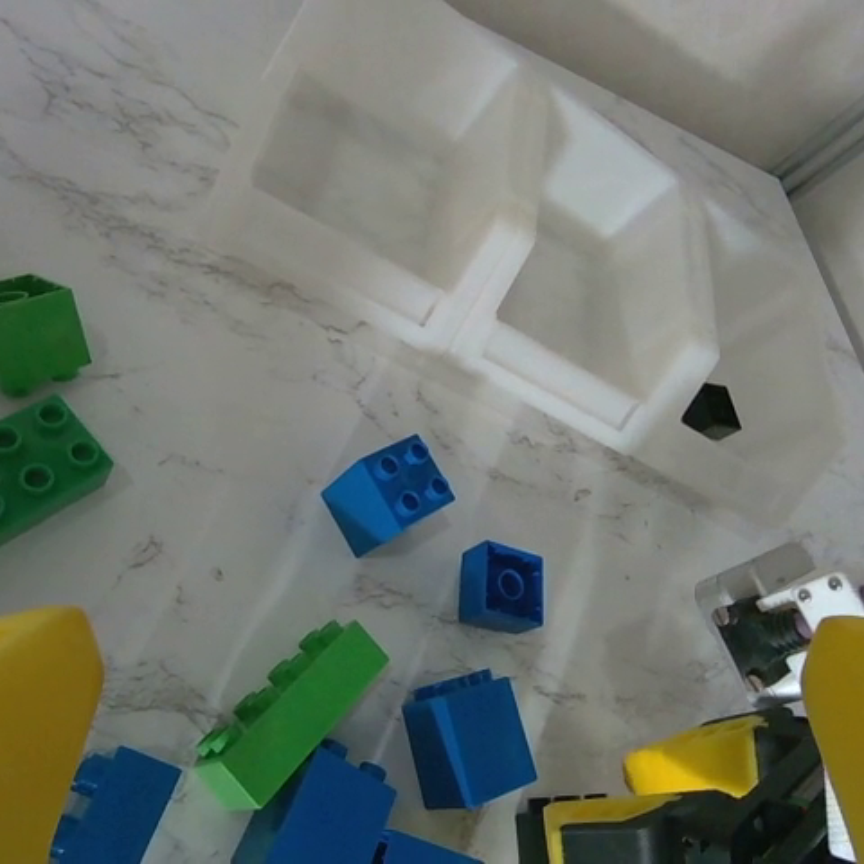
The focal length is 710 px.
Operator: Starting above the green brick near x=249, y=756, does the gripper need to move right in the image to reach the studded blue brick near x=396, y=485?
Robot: yes
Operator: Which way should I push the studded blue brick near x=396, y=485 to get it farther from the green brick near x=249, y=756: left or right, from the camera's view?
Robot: right
